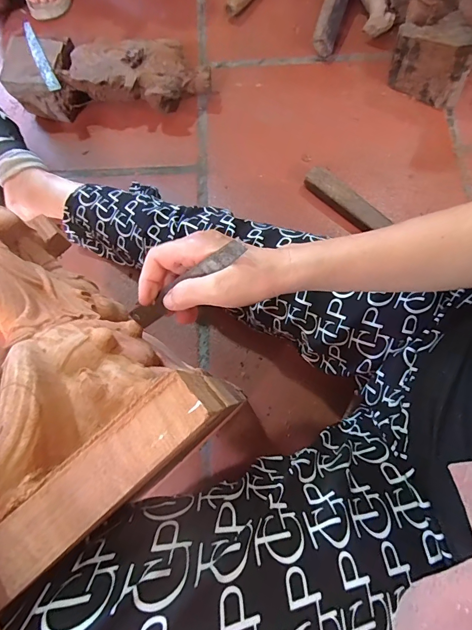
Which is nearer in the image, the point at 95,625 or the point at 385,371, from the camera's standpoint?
the point at 95,625

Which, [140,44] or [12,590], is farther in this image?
[140,44]

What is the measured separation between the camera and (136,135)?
29.23 inches

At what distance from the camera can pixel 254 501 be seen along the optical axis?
0.281 metres

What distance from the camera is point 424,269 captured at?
303 millimetres

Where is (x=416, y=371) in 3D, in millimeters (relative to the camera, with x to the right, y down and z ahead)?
(176, 54, 347)

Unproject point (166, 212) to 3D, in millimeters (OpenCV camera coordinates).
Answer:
(-103, -156, 550)

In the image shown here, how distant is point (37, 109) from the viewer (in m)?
0.731

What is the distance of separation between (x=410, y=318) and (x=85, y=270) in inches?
22.38

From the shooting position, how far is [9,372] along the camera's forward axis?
261 mm

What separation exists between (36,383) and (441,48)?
80.3 cm

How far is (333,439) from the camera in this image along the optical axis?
0.380 meters

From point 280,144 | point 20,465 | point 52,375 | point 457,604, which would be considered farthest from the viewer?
point 280,144

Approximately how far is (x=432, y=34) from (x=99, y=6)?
2.362 ft

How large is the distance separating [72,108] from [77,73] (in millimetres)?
69

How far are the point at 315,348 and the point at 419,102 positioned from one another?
611 mm

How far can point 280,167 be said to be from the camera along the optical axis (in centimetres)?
70.2

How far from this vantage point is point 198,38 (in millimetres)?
777

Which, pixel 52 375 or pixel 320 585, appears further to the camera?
pixel 52 375

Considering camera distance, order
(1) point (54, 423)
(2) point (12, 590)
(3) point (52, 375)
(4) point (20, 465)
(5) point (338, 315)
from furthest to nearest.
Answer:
(5) point (338, 315) → (3) point (52, 375) → (1) point (54, 423) → (4) point (20, 465) → (2) point (12, 590)

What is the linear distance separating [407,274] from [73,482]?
0.936 ft

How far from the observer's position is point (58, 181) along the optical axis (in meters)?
0.640

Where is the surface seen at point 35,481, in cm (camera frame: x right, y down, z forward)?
(-11.6, 9.6, 22.9)
